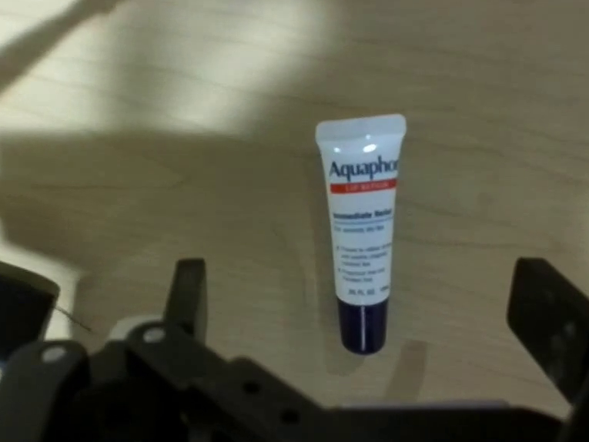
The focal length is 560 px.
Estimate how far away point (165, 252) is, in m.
0.211
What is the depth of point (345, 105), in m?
0.189
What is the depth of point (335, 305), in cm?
21.7
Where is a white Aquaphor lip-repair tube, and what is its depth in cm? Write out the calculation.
Pixel: (365, 224)
Opposite edges: (359, 118), (382, 346)
Size in pixels = sqrt((382 - 359)**2 + (346 - 118)**2) = 229 px
True size ~ 8.4 cm
Distance from the camera = focal length * true size / size in pixels = 560 * 8.4 / 229 = 20.5 cm
